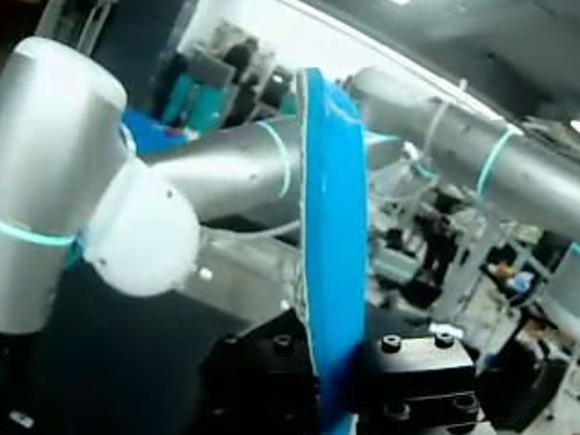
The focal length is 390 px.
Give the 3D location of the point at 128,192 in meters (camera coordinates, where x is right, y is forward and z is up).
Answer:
(-0.113, 0.252, 0.015)

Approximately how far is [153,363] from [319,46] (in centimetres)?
455.2

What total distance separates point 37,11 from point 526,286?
16.934 ft

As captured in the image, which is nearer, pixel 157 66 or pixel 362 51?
pixel 157 66

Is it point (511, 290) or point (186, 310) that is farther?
point (511, 290)

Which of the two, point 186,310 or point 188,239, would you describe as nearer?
point 188,239

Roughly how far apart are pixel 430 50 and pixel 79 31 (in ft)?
13.878

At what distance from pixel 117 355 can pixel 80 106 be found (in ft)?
1.601

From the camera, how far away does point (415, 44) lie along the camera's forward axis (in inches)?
171.35

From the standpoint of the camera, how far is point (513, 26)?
309.1cm

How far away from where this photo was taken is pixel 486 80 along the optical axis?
14.575 ft

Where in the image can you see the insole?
(330, 301)

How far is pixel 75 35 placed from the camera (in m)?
3.287

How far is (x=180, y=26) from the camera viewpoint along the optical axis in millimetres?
1692

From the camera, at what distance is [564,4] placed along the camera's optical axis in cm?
206.9

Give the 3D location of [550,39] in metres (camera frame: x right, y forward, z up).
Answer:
(2.557, 2.869, 1.712)

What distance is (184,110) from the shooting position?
6.346 ft

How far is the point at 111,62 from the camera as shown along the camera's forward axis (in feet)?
5.542
